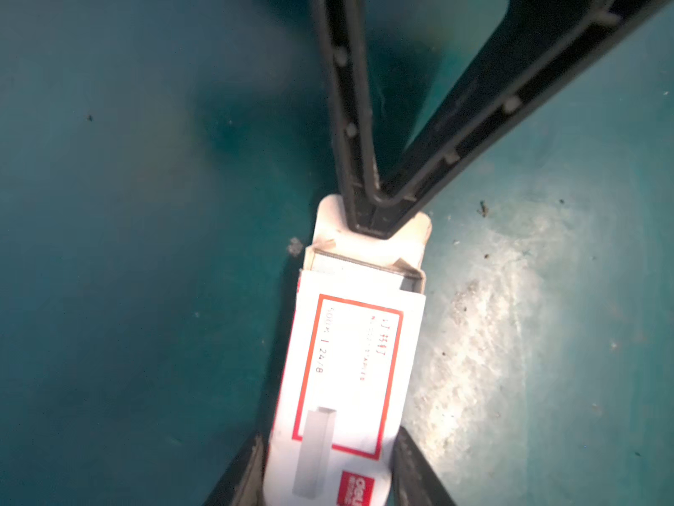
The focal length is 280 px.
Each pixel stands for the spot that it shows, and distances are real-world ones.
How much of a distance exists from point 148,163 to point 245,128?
3.7cm

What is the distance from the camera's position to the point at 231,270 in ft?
0.32

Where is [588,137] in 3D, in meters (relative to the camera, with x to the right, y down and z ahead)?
(0.089, -0.038, 0.106)

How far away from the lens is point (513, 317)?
9.9cm

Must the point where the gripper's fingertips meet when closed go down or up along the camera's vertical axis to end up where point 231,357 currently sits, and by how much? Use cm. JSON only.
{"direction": "up", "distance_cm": 2.2}

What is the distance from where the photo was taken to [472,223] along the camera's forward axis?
10.2cm

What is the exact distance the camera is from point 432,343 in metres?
0.10

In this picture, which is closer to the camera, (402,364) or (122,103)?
(402,364)

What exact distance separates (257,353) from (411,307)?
0.05 meters

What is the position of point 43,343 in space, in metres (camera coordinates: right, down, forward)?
(-0.104, 0.030, 0.095)

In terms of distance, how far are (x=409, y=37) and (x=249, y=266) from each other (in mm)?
97

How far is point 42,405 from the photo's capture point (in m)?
0.09

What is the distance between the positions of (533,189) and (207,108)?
12.0 centimetres

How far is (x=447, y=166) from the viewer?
0.233 feet

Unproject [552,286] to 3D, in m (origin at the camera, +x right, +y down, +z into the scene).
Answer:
(0.075, 0.011, 0.100)

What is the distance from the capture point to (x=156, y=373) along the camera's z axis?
0.311 ft

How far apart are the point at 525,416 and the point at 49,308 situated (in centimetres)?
17.0

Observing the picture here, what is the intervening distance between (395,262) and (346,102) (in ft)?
0.15

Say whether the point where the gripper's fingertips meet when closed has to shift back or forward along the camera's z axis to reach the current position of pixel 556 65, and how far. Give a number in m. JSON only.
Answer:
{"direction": "back", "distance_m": 0.035}

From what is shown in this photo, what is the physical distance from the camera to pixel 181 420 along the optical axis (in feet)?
0.31

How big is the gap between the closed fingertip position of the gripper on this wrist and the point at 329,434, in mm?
11

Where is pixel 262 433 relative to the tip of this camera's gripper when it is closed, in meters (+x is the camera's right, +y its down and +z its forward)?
(-0.022, 0.002, 0.002)

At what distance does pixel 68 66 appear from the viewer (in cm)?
10.5

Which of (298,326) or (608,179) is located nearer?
(298,326)
